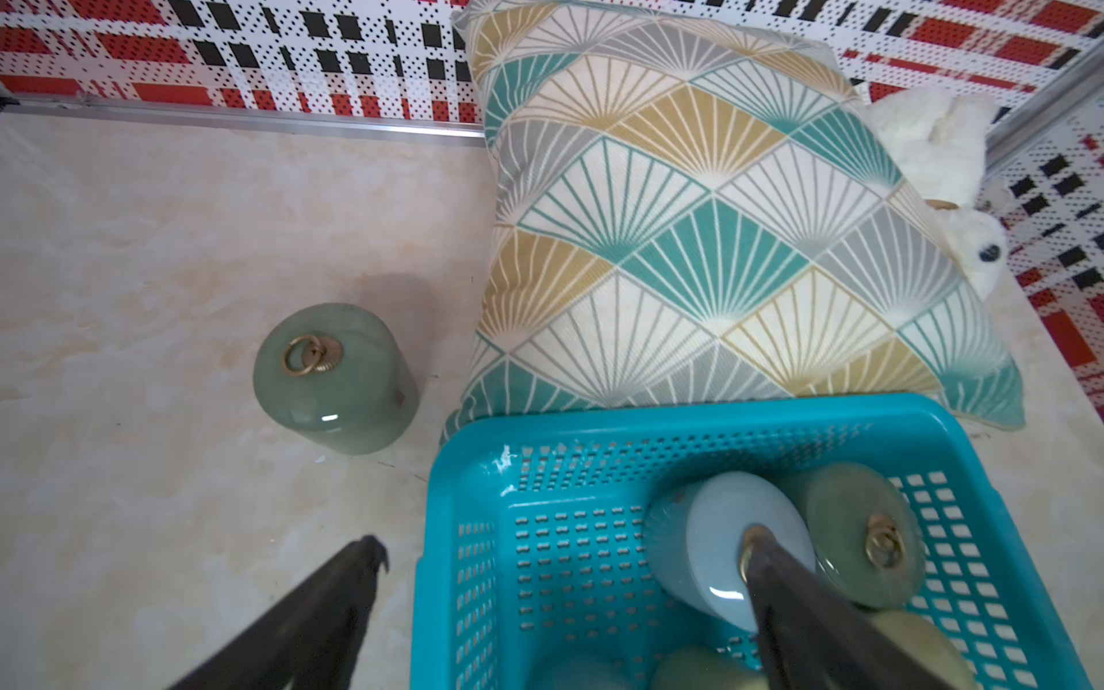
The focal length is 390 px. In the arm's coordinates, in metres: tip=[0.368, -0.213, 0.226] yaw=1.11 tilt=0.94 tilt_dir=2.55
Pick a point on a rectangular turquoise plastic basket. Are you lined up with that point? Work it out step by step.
Rectangular turquoise plastic basket: at (535, 576)
Going straight down, the gripper lands at: (505, 550)
Gap right in the image ≈ 0.023 m
Gap up in the image ≈ -0.015 m
Image right, in the arm's axes = (cos(yaw), sin(yaw)) = (cos(1.11), sin(1.11)) = (0.445, 0.896)
Image up, in the arm's axes = (-sin(yaw), cos(yaw)) = (-0.896, 0.445)
Move = gap right × image right + gap up × image up = 0.023 × (0.445, 0.896) + (-0.015) × (-0.896, 0.445) = (0.024, 0.014) m
Goal = tip + move = (0.368, -0.213) + (0.024, 0.014) = (0.392, -0.199) m
Distance to move = √(0.024² + 0.014²) = 0.028 m
Lined up (within 0.02 m)? 0.028 ≥ 0.02, so no
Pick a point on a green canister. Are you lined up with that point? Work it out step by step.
Green canister: at (335, 389)
Going straight down, the gripper lands at: (505, 550)
Gap right in the image ≈ -0.108 m
Gap up in the image ≈ 0.079 m
Image right, in the arm's axes = (cos(yaw), sin(yaw)) = (cos(1.11), sin(1.11)) = (0.445, 0.896)
Image up, in the arm's axes = (-sin(yaw), cos(yaw)) = (-0.896, 0.445)
Move = gap right × image right + gap up × image up = -0.108 × (0.445, 0.896) + 0.079 × (-0.896, 0.445) = (-0.119, -0.062) m
Goal = tip + move = (0.368, -0.213) + (-0.119, -0.062) = (0.249, -0.275) m
Distance to move = √((-0.119)² + (-0.062)²) = 0.134 m
Lined up (within 0.02 m)? 0.134 ≥ 0.02, so no
